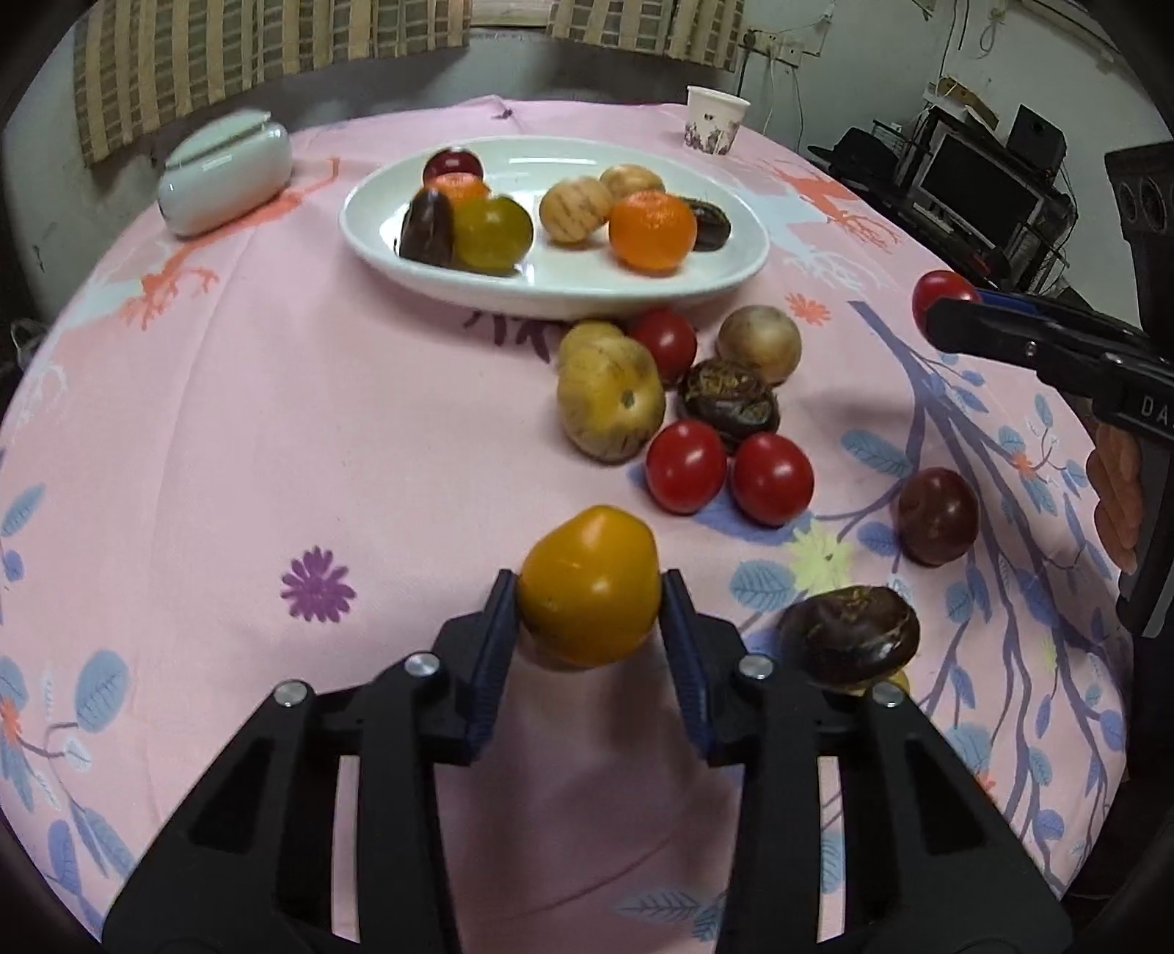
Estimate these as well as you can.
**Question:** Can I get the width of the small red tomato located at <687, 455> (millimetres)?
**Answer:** 28 millimetres

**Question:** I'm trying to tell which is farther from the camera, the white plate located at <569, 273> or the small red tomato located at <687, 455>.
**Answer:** the white plate

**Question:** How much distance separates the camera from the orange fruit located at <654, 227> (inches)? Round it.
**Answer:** 8 inches

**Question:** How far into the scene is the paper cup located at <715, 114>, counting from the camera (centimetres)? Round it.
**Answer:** 36 centimetres

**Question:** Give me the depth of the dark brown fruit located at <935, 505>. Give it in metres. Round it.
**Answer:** 0.14 metres

